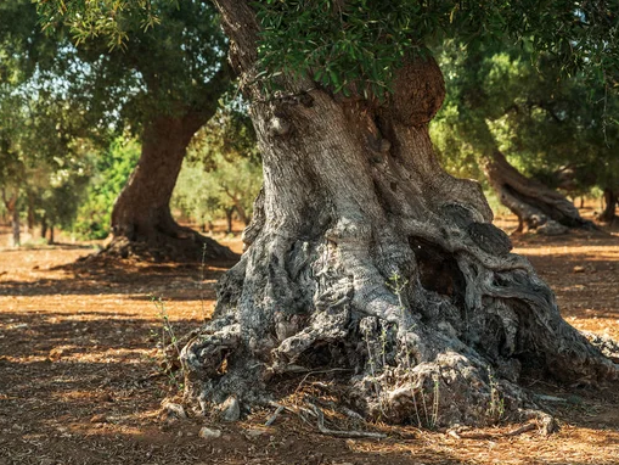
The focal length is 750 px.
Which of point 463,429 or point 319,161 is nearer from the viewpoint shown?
point 463,429

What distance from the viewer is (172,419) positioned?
198 inches

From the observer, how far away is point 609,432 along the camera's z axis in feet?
15.6

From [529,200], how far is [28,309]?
18049 millimetres

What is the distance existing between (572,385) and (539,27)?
271 centimetres

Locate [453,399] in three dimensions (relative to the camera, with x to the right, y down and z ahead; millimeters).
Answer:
(932, 1086, 4865)

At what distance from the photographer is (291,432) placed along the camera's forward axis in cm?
475

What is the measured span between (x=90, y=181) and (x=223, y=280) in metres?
38.7

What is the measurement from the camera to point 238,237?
116 ft

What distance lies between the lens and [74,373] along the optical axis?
21.4 ft

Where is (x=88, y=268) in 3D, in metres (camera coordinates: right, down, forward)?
(-5.01, 0.81, 16.95)

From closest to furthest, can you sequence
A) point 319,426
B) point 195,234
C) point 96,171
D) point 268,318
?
point 319,426
point 268,318
point 195,234
point 96,171

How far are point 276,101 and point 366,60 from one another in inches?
68.3

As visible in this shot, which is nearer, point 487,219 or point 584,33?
point 584,33

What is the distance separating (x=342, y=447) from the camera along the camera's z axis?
453 centimetres

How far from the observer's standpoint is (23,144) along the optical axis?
48.2 feet

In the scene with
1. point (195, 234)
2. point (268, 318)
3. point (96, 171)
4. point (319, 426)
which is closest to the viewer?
point (319, 426)

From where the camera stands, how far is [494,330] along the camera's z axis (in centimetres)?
595

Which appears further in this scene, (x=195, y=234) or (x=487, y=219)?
(x=195, y=234)

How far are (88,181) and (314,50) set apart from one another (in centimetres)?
3996

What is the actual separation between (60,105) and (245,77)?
10.3m

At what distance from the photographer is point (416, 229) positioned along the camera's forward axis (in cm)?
620

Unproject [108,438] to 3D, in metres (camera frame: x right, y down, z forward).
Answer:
(-1.27, 1.31, 4.75)
